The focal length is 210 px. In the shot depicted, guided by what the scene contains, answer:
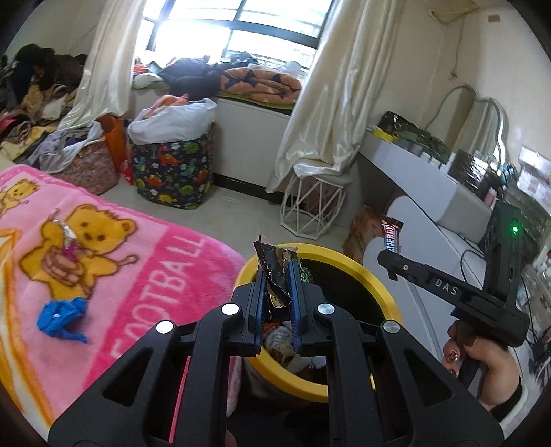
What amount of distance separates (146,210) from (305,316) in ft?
4.17

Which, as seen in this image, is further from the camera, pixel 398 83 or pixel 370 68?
pixel 398 83

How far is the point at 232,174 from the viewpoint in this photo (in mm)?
1493

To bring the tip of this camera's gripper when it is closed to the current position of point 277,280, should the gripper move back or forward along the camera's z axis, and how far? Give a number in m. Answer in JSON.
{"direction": "back", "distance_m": 0.032}

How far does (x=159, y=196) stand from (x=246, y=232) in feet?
1.83

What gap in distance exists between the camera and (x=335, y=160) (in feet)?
3.75

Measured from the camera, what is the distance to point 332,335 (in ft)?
0.20

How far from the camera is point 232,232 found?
46.56 inches

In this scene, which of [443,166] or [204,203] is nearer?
[443,166]

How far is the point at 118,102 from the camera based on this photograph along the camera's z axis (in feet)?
3.46

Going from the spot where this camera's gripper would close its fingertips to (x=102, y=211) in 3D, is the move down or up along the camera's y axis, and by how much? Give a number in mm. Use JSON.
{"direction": "up", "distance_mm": 48}

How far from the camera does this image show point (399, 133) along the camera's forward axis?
1.04 meters

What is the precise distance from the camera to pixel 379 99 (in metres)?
1.13

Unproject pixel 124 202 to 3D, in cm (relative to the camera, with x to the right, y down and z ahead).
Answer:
(-92.9, -9.9, 106.3)

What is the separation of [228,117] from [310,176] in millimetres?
670

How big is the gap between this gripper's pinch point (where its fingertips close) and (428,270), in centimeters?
12.3

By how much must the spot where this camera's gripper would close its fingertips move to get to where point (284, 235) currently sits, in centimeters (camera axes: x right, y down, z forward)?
(5.6, 6.7, 117.0)

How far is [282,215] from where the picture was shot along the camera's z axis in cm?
140.5

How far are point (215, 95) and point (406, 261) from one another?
1.42 metres

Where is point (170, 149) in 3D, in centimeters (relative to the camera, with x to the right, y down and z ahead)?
(-52.6, -34.9, 93.1)

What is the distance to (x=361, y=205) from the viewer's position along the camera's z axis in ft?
4.83

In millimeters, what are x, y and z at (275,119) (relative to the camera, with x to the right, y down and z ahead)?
(-1, -633, 1258)

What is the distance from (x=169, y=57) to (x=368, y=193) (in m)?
2.26

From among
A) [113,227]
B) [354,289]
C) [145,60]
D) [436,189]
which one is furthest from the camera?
[145,60]

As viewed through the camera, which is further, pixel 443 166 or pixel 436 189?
pixel 443 166

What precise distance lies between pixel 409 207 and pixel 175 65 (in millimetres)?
1737

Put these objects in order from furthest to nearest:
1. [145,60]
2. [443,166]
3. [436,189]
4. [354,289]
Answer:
1. [145,60]
2. [443,166]
3. [436,189]
4. [354,289]
